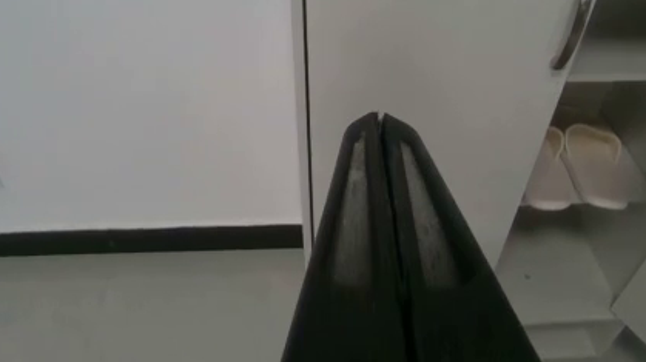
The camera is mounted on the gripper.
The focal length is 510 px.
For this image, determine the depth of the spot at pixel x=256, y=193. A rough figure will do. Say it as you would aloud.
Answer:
Eighty-nine centimetres.
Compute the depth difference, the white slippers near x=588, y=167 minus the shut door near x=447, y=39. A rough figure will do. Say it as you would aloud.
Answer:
Twenty-eight centimetres.
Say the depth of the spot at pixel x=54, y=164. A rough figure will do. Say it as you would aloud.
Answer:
Eighty-three centimetres.
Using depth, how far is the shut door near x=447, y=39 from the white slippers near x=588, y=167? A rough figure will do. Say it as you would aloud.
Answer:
Forty centimetres.
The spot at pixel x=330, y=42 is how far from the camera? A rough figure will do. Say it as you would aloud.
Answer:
Thirty-eight centimetres.
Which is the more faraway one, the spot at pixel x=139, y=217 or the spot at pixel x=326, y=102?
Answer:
The spot at pixel x=139, y=217.
